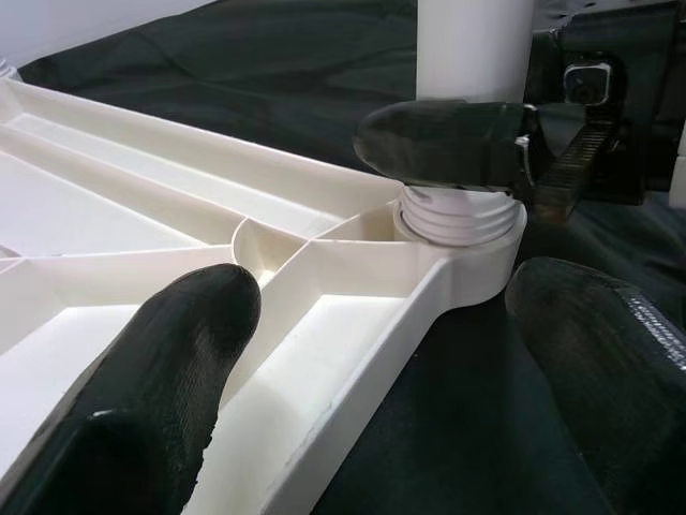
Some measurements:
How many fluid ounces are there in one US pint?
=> 16 US fluid ounces.
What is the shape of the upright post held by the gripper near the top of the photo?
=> The upright post is cylindrical.
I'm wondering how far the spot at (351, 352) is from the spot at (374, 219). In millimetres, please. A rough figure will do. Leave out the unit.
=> 60
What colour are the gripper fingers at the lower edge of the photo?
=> Black.
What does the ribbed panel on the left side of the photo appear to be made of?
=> Moulded plastic.
